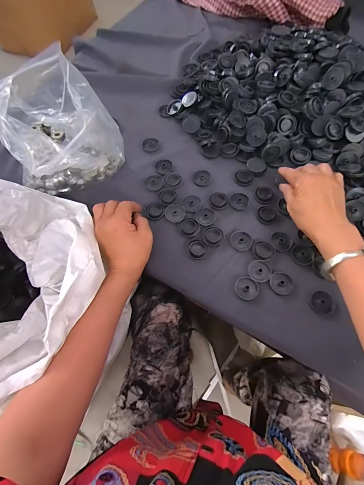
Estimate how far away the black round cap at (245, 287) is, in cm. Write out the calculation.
Edges: (234, 288), (259, 288)
Actual size ≈ 3.6 cm
Size in pixels = 259 - 234 = 25 px
Focal length ≈ 260 px
Distance = focal length * actual size / size in pixels = 260 * 3.6 / 25 = 37.4 cm
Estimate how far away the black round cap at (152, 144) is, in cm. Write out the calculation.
Edges: (141, 145), (160, 145)
Actual size ≈ 3.5 cm
Size in pixels = 160 - 141 = 19 px
Distance = focal length * actual size / size in pixels = 260 * 3.5 / 19 = 47.9 cm
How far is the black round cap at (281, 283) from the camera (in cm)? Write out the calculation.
Edges: (269, 283), (293, 283)
Actual size ≈ 3.5 cm
Size in pixels = 293 - 269 = 24 px
Distance = focal length * actual size / size in pixels = 260 * 3.5 / 24 = 37.9 cm
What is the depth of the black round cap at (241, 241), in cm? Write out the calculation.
Edges: (230, 241), (252, 241)
Actual size ≈ 3.5 cm
Size in pixels = 252 - 230 = 22 px
Distance = focal length * actual size / size in pixels = 260 * 3.5 / 22 = 41.4 cm
